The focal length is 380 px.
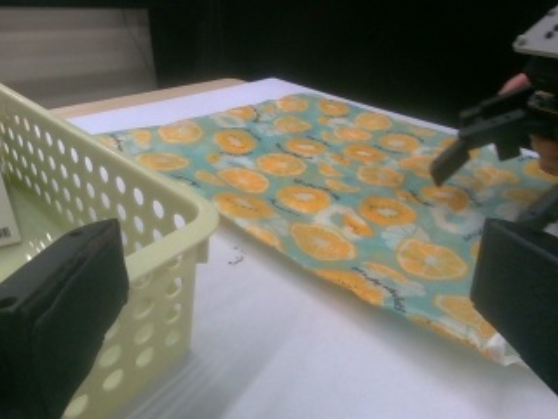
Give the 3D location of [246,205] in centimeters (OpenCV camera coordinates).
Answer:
(-2.7, -0.4, 30.9)

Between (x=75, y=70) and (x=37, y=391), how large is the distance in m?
1.709

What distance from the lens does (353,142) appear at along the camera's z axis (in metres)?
0.455

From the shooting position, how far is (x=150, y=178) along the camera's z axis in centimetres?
16.8

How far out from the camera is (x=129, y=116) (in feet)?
1.469

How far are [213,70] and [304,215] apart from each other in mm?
1349

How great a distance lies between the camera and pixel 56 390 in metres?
0.061

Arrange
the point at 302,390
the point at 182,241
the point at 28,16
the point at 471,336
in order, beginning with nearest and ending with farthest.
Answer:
the point at 182,241 < the point at 302,390 < the point at 471,336 < the point at 28,16

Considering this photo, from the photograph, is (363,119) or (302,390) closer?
(302,390)

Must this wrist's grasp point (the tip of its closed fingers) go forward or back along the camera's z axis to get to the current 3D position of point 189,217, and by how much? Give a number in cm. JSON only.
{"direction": "forward", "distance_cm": 4.3}

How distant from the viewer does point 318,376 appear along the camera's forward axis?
188 millimetres

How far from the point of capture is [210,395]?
171mm

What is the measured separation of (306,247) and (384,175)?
0.157 metres

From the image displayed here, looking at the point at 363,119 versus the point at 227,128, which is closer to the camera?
the point at 227,128

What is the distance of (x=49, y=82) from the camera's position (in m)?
1.412

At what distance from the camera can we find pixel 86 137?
195 millimetres

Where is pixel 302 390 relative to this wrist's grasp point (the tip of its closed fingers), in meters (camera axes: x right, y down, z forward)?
(0.007, 0.079, 0.067)

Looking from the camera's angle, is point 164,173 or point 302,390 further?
point 164,173

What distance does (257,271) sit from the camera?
246mm

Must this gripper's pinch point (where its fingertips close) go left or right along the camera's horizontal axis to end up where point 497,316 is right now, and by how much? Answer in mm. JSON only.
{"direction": "right", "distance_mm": 45}

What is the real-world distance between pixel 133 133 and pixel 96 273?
0.351m

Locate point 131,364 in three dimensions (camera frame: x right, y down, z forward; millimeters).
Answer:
(-60, 63, 151)

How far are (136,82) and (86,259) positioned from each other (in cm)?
182.5

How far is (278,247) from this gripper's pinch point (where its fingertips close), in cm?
15.4

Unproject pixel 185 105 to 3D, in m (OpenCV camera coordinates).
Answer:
(-0.125, -0.139, 0.501)

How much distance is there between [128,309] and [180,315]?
0.037m

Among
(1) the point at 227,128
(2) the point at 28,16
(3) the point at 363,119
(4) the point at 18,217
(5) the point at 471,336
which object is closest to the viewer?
(5) the point at 471,336
